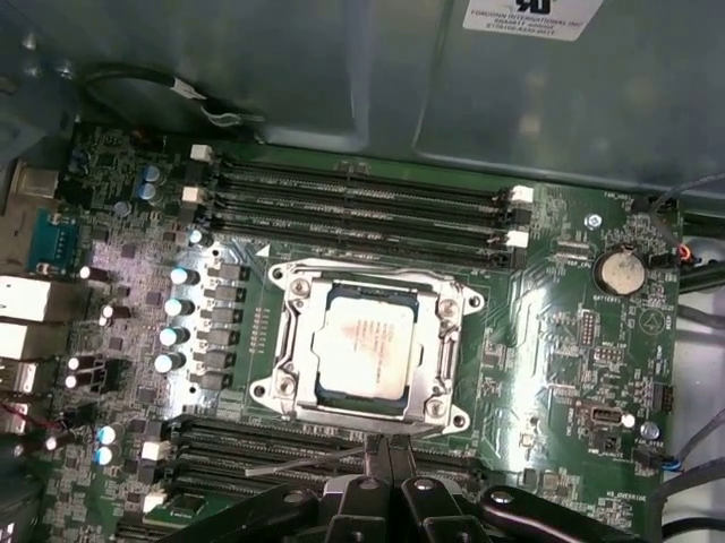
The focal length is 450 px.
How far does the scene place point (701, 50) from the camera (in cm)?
11.7

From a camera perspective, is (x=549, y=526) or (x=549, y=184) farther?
(x=549, y=184)

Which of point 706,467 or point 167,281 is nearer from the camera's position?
point 706,467

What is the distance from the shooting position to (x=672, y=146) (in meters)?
0.170

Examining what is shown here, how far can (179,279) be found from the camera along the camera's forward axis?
0.210m

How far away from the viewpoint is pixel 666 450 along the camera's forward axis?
0.708 ft

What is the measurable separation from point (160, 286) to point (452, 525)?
0.595ft

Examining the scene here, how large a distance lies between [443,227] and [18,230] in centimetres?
19.5

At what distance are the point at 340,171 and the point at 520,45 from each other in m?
0.110

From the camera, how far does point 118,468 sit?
0.211 meters

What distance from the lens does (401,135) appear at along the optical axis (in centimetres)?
19.6

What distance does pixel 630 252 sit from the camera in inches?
8.19

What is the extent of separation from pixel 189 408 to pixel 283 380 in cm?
4.9

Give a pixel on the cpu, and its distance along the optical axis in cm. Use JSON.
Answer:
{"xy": [363, 354], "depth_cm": 20.6}

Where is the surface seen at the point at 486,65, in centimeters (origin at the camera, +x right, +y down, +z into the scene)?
(3.8, -6.5, 13.6)

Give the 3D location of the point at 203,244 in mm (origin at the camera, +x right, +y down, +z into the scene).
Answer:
(-77, -16, 219)

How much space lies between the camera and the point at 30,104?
0.166 meters
